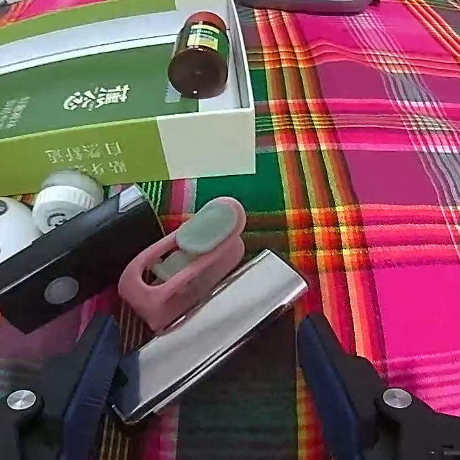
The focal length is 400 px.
Query: Sorting the flat silver metallic rectangle and the brown jar by pixel row counted from the top, smallest first, which ends up first in the list: the flat silver metallic rectangle or the brown jar?
Result: the brown jar
Query: A time-of-flight sensor at the camera times light round trips. Which gives the shorter round trip: the brown jar or the flat silver metallic rectangle?
Result: the flat silver metallic rectangle
Query: Flicking between left and right images of a stereo camera here, which would appear to jump less: the brown jar or the flat silver metallic rectangle?
Result: the brown jar
